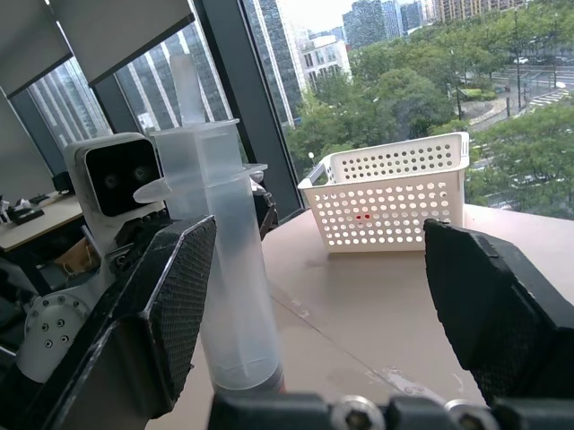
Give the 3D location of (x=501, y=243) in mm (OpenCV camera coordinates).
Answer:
(47, 6, 75)

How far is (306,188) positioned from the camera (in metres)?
0.55

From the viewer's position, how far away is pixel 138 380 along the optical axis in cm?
6.2

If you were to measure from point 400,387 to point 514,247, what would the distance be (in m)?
0.31

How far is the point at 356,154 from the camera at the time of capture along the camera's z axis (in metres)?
0.63

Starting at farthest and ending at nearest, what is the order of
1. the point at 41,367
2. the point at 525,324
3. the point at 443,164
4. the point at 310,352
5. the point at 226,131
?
the point at 443,164
the point at 310,352
the point at 41,367
the point at 226,131
the point at 525,324

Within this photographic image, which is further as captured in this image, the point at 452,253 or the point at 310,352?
the point at 310,352

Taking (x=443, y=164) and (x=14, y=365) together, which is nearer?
(x=14, y=365)

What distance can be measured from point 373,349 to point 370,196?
21.8 centimetres

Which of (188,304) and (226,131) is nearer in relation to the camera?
(188,304)

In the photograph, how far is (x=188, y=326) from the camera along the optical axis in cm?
7.6

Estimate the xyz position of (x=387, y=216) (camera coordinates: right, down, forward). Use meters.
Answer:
(0.154, 0.000, 0.522)

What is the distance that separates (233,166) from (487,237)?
0.382 feet

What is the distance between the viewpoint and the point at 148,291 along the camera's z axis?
6.2 centimetres

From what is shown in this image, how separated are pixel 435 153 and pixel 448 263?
538mm

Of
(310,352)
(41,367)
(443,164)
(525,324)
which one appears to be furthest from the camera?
(443,164)

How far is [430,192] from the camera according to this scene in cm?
47.4

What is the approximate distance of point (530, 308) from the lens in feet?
0.20

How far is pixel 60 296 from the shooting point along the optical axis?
0.23 meters

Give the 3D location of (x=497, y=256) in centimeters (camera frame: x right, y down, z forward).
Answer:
(4.3, 0.8, 7.1)

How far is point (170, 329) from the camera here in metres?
0.07

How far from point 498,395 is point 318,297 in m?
0.43
